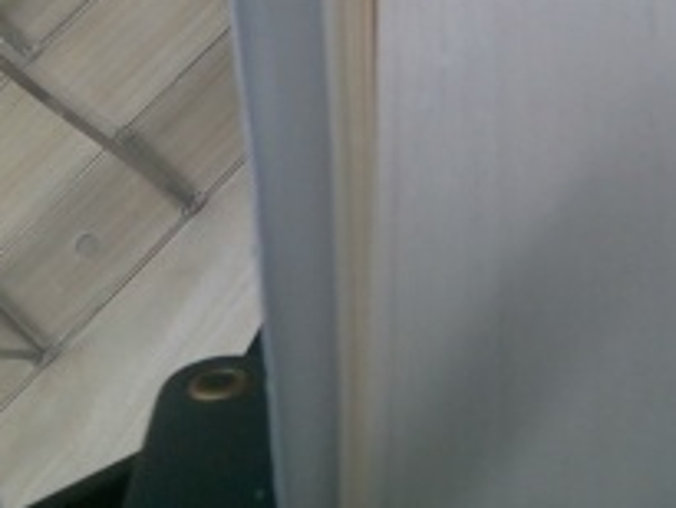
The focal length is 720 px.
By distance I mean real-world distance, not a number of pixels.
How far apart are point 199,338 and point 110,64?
0.123 meters

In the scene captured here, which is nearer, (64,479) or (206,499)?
(206,499)

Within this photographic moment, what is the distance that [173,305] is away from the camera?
294 mm

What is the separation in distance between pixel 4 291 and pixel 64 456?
0.069 meters

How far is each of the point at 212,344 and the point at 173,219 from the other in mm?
53

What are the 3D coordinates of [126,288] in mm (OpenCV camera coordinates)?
(-81, 13, 298)

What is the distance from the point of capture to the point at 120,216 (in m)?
0.304

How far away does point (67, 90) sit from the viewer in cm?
31.8

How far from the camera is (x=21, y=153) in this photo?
31.6 centimetres

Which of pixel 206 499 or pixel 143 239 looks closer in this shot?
pixel 206 499

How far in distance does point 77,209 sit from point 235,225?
0.065 m

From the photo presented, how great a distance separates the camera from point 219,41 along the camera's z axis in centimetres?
31.2

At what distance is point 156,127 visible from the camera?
0.309 metres

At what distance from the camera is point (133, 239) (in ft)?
0.990

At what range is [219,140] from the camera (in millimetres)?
304

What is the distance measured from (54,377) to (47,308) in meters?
0.027

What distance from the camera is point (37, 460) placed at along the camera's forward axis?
291mm

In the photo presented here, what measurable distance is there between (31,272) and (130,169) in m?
0.055

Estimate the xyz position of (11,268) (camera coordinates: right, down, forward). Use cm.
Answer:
(-12.7, 0.5, 30.7)

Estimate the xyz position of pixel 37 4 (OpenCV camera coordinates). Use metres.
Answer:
(-0.127, -0.108, 0.328)
